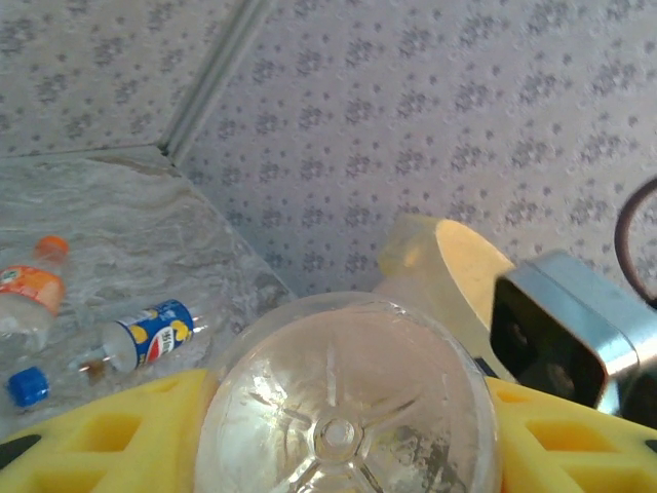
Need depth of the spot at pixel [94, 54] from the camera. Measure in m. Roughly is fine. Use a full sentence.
The camera is separated from the spot at pixel [94, 54] by 0.53m.
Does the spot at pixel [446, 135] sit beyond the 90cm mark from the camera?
No.
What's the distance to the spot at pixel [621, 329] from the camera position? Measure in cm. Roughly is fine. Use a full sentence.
Relative to the camera, the spot at pixel [621, 329] sits at a depth of 10cm.
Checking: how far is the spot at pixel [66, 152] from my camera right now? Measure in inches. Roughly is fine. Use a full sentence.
Looking through the camera, the spot at pixel [66, 152] is about 24in away.
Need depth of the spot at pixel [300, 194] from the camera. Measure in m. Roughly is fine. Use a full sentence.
The range from the camera to the spot at pixel [300, 194] is 0.73m.
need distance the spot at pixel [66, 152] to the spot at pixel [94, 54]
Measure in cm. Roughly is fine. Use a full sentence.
The segment joining the spot at pixel [66, 152] and the spot at pixel [94, 54] has a length of 17cm.
